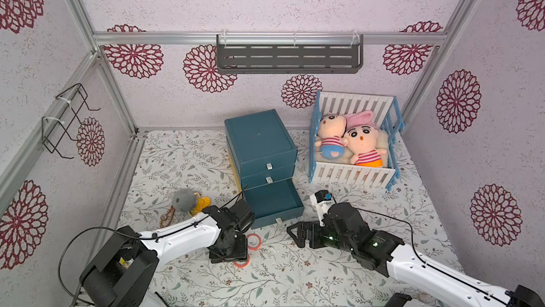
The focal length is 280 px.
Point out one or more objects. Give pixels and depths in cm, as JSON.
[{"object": "teal drawer cabinet", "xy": [263, 151], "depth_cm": 86.9}, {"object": "teal bottom drawer", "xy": [280, 195], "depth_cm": 102.2}, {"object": "white blue toy crib", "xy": [386, 112], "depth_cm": 110.3}, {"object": "grey plush keychain", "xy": [183, 200], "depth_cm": 92.9}, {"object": "plush doll striped shirt", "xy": [361, 140], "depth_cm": 100.7}, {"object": "plush doll blue outfit", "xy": [332, 128], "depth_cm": 104.7}]
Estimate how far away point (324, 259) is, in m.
0.88
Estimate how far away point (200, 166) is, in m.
1.12
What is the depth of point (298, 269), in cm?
86.1
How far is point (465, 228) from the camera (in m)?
0.91
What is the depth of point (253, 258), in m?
0.88
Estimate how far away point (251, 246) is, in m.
0.90
